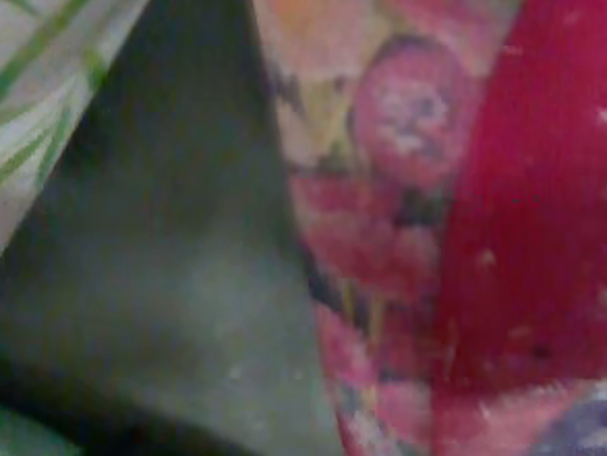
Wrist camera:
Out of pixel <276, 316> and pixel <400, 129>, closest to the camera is pixel <400, 129>.
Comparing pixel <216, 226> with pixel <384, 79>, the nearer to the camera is pixel <384, 79>.
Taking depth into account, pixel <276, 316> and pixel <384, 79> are 2.4in apart.
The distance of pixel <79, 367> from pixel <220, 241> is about 1.5in.
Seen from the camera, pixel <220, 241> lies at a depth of 4.8in.
